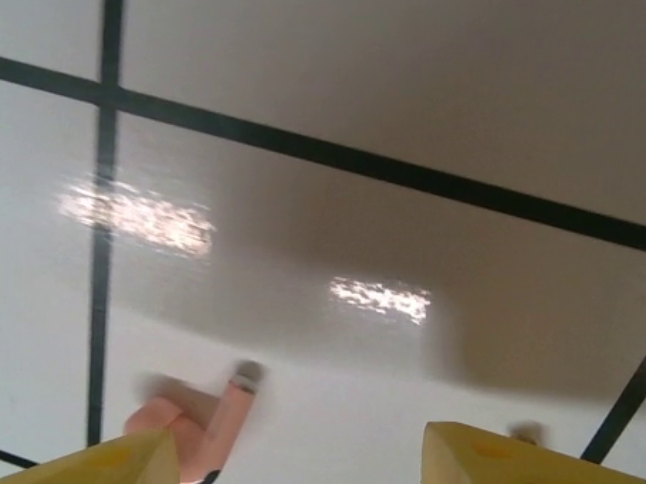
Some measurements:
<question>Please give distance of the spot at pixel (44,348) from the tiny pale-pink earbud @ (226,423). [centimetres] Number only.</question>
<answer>4.5</answer>
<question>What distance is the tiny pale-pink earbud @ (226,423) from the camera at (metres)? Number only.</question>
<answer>0.108</answer>
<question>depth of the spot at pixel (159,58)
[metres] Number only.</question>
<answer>0.087</answer>
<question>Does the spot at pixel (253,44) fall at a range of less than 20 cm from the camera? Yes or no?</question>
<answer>yes</answer>
